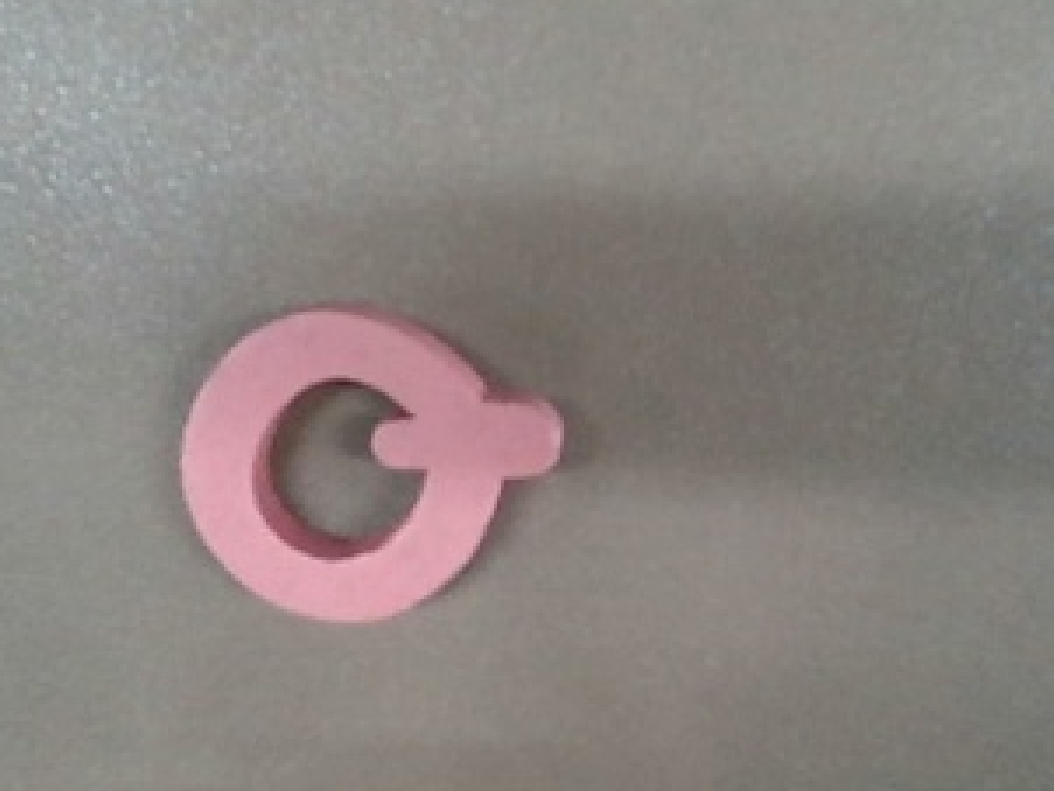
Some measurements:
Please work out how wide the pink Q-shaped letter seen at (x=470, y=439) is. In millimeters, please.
Approximately 33 millimeters
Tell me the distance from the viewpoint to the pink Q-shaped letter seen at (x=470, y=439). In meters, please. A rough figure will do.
Approximately 0.14 meters
